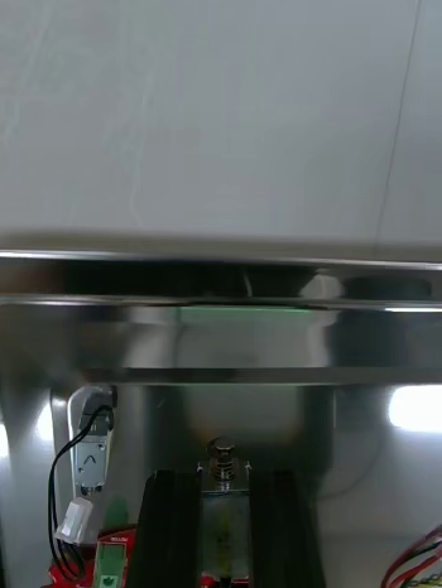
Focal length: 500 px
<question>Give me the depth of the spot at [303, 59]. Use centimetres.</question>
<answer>13.0 centimetres</answer>
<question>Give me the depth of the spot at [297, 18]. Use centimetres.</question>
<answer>12.5 centimetres</answer>
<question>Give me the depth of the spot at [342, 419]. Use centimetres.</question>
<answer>18.5 centimetres</answer>
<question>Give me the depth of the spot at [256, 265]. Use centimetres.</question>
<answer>12.3 centimetres</answer>
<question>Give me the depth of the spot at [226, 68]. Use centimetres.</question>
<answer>13.0 centimetres</answer>
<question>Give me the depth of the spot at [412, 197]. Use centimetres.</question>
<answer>15.0 centimetres</answer>
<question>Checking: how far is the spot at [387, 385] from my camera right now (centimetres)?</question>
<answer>18.0 centimetres</answer>
